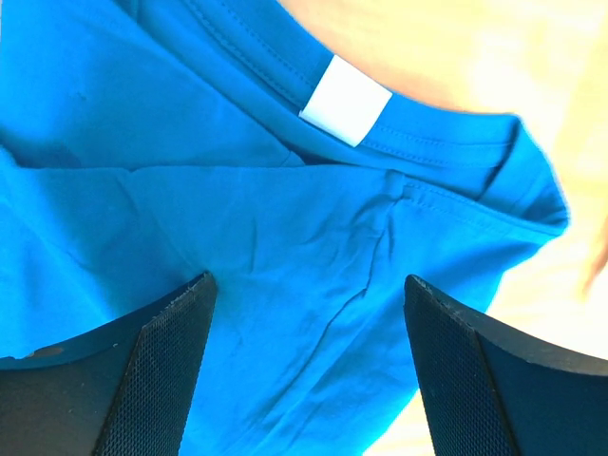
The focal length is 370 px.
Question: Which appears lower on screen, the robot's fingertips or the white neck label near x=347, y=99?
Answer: In the picture, the robot's fingertips appear lower than the white neck label near x=347, y=99.

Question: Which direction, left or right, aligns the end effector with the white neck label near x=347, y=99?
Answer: Right, I think.

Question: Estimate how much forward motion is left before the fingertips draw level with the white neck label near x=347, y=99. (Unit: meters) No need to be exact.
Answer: Around 0.04 m to go.

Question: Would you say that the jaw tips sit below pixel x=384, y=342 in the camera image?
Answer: No.

